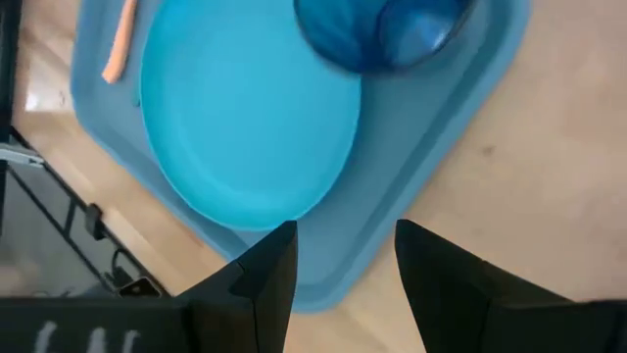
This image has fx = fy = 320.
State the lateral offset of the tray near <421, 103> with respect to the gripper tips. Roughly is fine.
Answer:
7 cm right
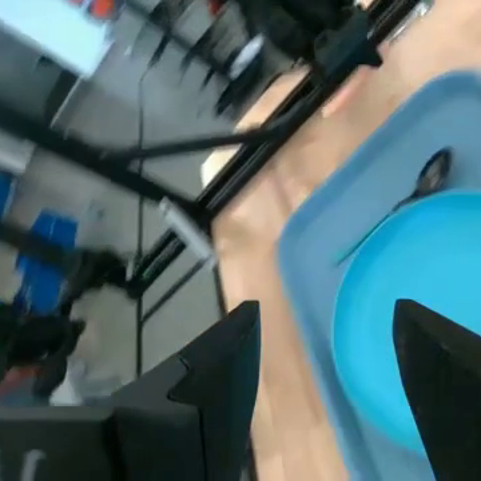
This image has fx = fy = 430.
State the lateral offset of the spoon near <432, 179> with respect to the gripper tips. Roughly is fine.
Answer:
15 cm right
